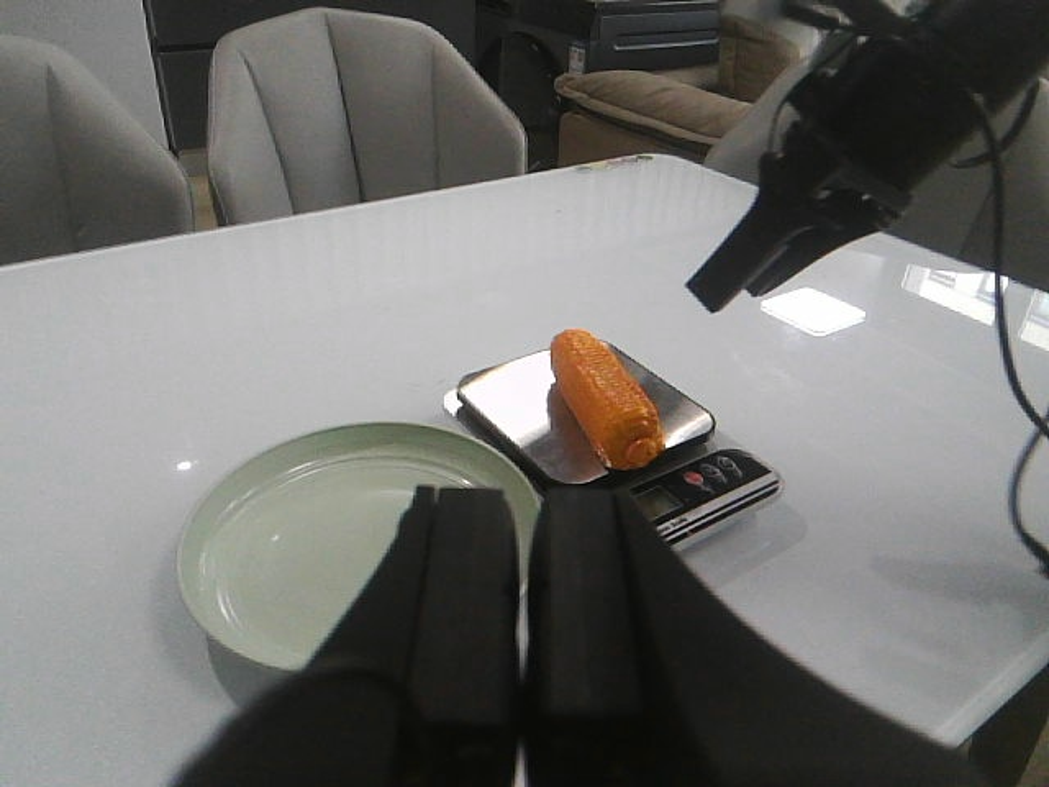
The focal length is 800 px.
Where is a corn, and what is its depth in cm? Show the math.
Position in the image: (617, 417)
Opposite edges: (575, 415), (634, 379)
Span in the image = √((634 - 575)² + (415 - 379)²) = 69 px
Real span ≈ 4.3 cm
Depth = focal length × real span / span in the image = 800 × 4.3 / 69 = 49.9 cm
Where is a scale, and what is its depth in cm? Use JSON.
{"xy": [705, 479], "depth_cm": 50.7}
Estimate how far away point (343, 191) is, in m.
1.26
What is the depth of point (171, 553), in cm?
46.4
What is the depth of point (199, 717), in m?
0.38
